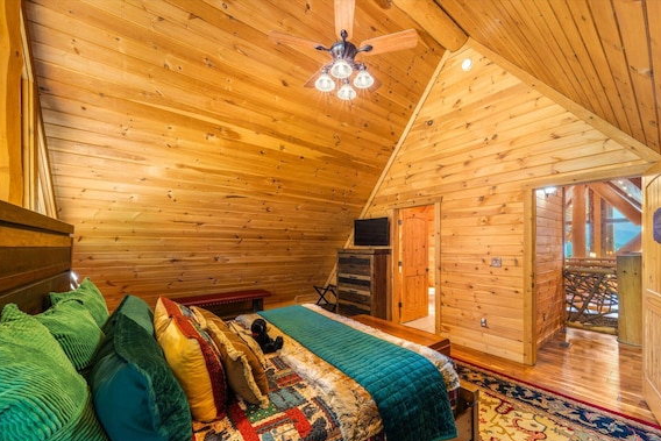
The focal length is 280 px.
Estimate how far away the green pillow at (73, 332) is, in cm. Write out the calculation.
Endpoints: (48, 309), (91, 364)
Real size: about 29.0 cm
Apparent size = sqrt((91 - 48)^2 + (364 - 309)^2) = 70 px
Depth = focal length * real size / apparent size = 280 * 29.0 / 70 = 116.0 cm
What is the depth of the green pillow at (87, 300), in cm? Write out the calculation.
Endpoints: (49, 293), (107, 319)
Real size: about 37.8 cm
Apparent size = sqrt((107 - 49)^2 + (319 - 293)^2) = 64 px
Depth = focal length * real size / apparent size = 280 * 37.8 / 64 = 165.4 cm
